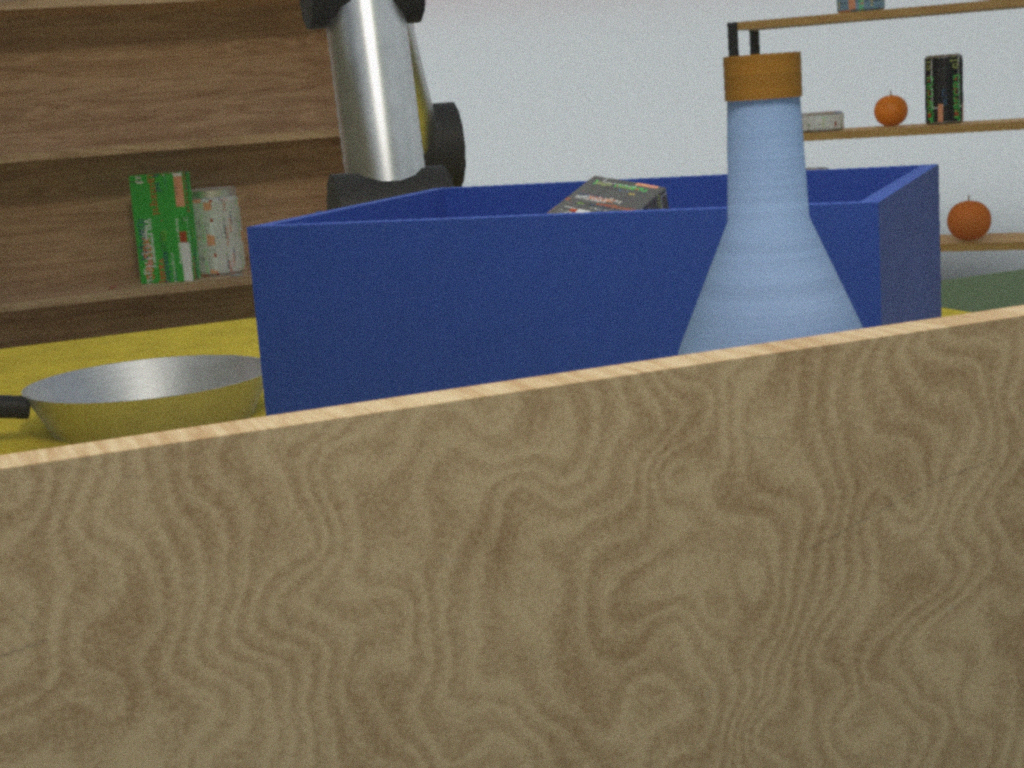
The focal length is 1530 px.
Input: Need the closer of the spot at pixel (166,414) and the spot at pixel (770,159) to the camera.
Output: The spot at pixel (770,159).
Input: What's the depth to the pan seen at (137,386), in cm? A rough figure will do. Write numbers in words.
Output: One hundred fifty-nine centimetres.
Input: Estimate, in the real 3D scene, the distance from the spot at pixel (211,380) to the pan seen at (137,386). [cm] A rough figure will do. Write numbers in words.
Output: Eight centimetres.
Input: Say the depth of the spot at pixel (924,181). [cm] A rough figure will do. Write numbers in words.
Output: One hundred three centimetres.
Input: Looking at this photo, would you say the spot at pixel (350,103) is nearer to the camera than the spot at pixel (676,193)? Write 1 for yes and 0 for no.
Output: 0
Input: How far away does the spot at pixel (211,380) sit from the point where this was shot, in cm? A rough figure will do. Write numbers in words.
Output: One hundred fifty-nine centimetres.
